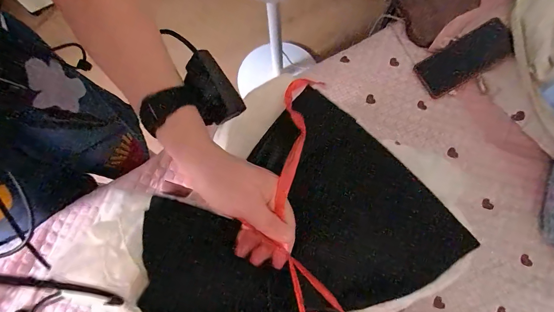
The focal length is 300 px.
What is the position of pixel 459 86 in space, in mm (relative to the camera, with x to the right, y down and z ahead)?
(340, -130, 558)

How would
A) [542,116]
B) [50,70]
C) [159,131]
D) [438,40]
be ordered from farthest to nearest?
[438,40] → [542,116] → [50,70] → [159,131]

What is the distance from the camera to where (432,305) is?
0.48 meters

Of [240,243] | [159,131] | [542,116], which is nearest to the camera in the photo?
[159,131]

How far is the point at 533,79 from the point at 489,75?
0.224 feet

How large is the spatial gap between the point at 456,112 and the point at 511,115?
0.308ft

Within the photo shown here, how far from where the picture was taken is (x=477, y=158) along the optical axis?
533mm

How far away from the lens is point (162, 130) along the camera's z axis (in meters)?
0.26

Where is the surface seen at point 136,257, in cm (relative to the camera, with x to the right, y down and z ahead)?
(-15.1, 10.9, 32.2)

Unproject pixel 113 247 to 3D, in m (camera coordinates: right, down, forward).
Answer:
(-0.181, 0.100, 0.330)

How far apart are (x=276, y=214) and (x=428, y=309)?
37.0 cm

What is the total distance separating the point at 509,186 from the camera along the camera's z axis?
0.52 meters

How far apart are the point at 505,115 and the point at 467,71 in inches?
4.15

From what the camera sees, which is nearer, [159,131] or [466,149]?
[159,131]

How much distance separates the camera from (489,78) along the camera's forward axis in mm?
542

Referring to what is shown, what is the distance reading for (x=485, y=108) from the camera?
1.808 ft

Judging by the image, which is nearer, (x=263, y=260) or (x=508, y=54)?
(x=263, y=260)

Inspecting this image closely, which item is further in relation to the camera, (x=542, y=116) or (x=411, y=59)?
(x=411, y=59)

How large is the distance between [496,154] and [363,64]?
289mm

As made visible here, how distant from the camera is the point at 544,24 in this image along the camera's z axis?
0.50 m

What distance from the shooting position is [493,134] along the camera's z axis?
0.54 meters

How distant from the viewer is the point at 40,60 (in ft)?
1.42

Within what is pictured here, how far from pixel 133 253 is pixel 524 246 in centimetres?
59.1
